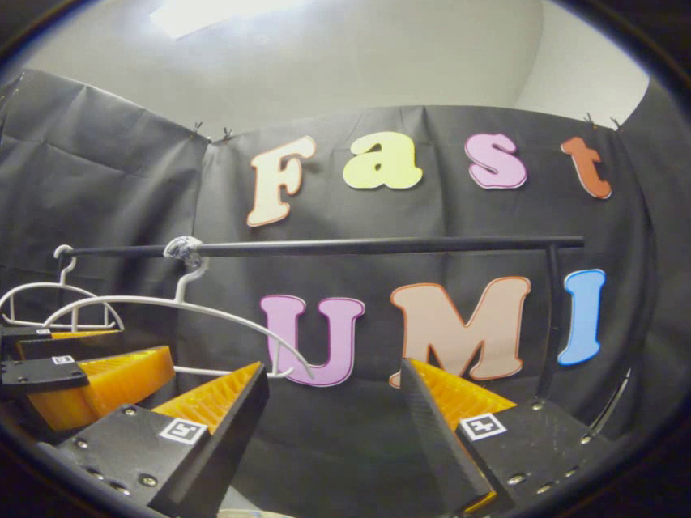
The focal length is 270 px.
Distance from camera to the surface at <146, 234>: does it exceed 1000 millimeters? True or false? False.
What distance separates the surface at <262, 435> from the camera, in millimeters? It's about 504 millimeters away.
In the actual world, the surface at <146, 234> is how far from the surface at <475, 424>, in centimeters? Around 85.2 centimeters, point to point.
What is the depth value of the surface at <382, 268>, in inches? It's about 22.7 inches away.
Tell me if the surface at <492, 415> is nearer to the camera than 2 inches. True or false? False.
